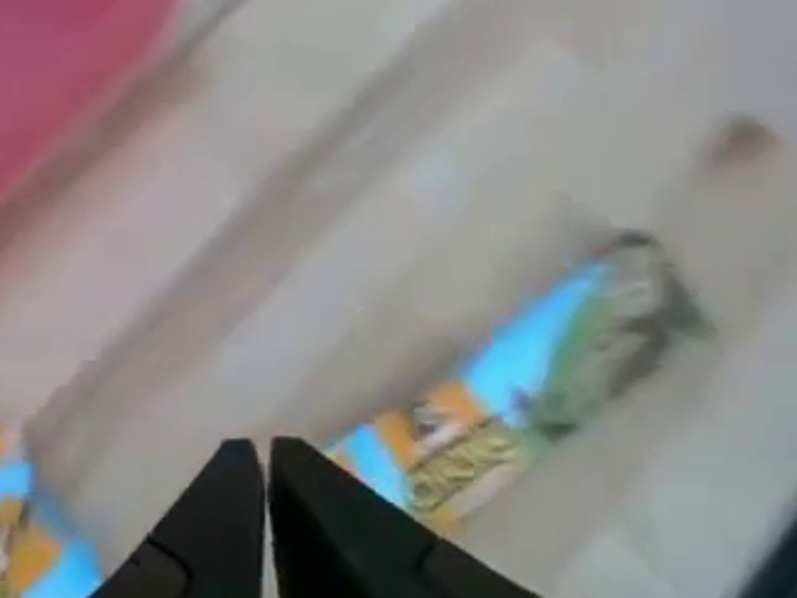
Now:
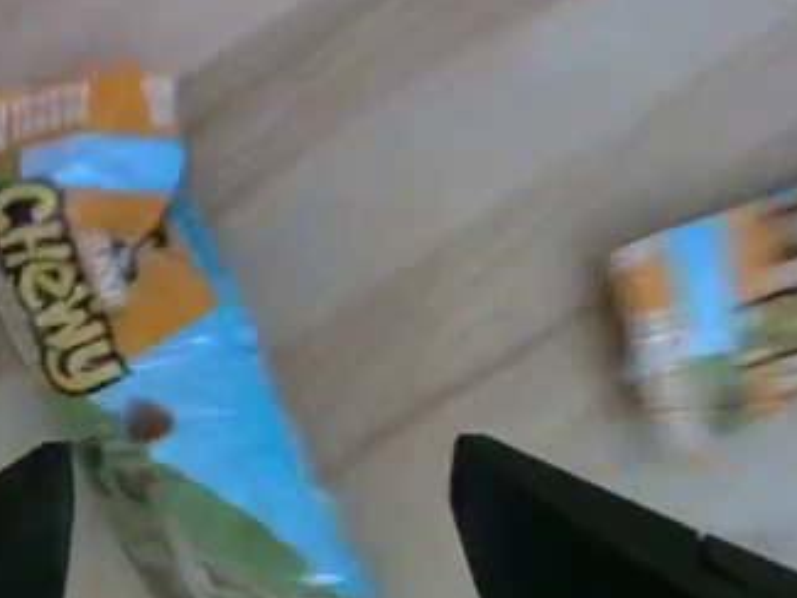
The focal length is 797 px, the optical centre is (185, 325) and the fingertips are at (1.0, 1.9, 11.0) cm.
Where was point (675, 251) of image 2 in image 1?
[354, 449]
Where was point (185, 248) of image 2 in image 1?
[42, 524]
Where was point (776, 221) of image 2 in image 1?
[409, 415]
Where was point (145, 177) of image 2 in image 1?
[8, 490]
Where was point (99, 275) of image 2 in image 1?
out of view
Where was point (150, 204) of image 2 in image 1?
[14, 505]
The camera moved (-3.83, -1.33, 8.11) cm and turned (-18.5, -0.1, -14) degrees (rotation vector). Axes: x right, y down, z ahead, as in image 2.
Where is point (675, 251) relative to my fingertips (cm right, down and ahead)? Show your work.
Same point in image 1: (354, 449)
Lens distortion: small
Without the rotation = (354, 449) rotated by (18.5, 0.1, 14) degrees = (351, 230)
Shift in x = 351 - 675 = -324 px
Pixels from centre = 351 - 185 = 166 px
Depth = (focal length * move right - pixels from centre * move ahead) / shift = (797 * (-3.83) - 166 * 8.11) / (-324) = (-3052.51 - 1346.26) / (-324) = -4398.77 / (-324) = 13.6 cm
Right of the camera = (x - centre x) * depth / focal length = (675 - 185) * 13.6 / 797 = 8.4 cm
Down from the camera = (y - centre y) * depth / focal length = (251 - 325) * 13.6 / 797 = -1.3 cm
From the fingertips = (right, down, depth) - fingertips = (8.4, -1.3, 13.6) - (1.0, 1.9, 11.0) = (7.4, -3.2, 2.6) cm
Between the fingers? no
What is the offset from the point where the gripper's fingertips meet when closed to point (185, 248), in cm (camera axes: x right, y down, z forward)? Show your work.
Same point in image 1: (42, 524)
Lens distortion: small
Without the rotation = (42, 524) rotated by (18.5, 0.1, 14) degrees = (34, 226)
Shift in x = 34 - 185 = -151 px
Pixels from centre = 34 - 185 = -151 px
Depth = (focal length * move right - pixels from centre * move ahead) / shift = (797 * (-3.83) - (-151) * 8.11) / (-151) = (-3052.51 - (-1224.61)) / (-151) = -1827.9 / (-151) = 12.1 cm
Right of the camera = (x - centre x) * depth / focal length = (185 - 185) * 12.1 / 797 = 0.0 cm
Down from the camera = (y - centre y) * depth / focal length = (248 - 325) * 12.1 / 797 = -1.2 cm
From the fingertips = (right, down, depth) - fingertips = (0.0, -1.2, 12.1) - (1.0, 1.9, 11.0) = (-1.0, -3.1, 1.1) cm
Between the fingers? no
